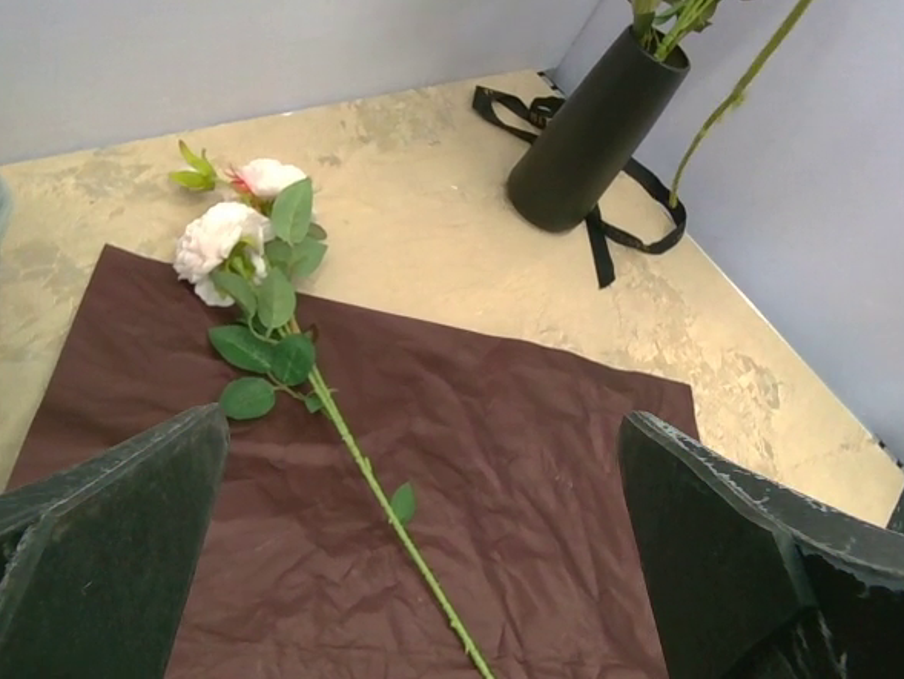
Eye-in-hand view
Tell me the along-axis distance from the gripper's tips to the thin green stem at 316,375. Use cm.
21.1 centimetres
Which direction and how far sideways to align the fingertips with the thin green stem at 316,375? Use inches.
Left by 3.7 inches
